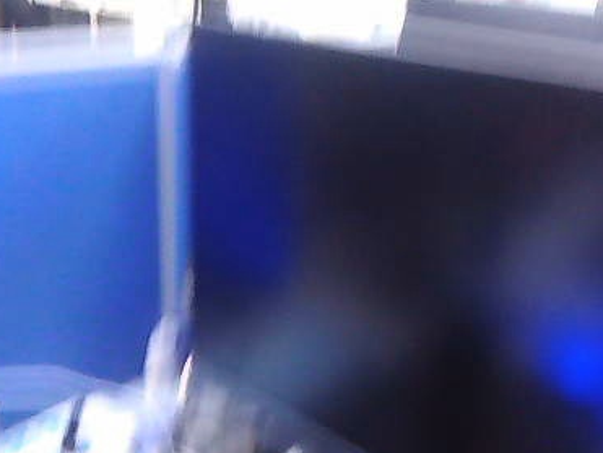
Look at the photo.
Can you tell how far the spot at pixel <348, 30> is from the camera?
49.5 centimetres from the camera.

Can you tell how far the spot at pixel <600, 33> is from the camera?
43.1 centimetres from the camera.

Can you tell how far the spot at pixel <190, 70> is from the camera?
59.8 centimetres from the camera.

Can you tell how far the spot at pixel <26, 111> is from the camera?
75.9 centimetres from the camera.

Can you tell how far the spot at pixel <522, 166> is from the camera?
43.1 centimetres from the camera.

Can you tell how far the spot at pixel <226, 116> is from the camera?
58.5 centimetres from the camera.

